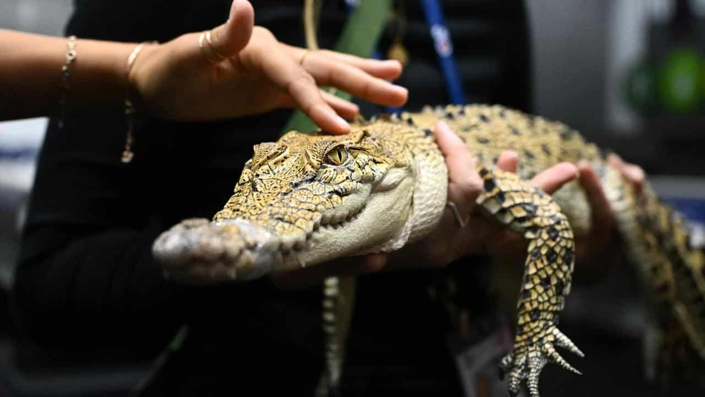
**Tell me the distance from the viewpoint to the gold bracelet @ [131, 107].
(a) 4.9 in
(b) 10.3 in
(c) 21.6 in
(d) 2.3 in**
(c)

